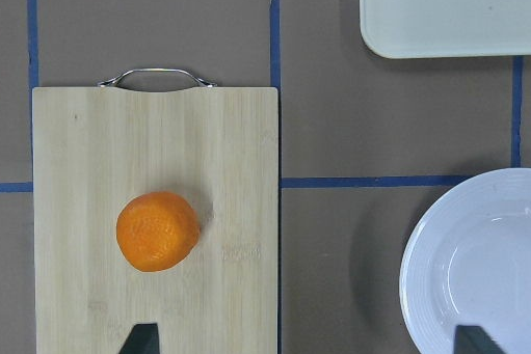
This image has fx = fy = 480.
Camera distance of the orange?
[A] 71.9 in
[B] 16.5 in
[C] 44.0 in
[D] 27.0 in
[B]
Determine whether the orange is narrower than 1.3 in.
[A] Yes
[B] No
[B]
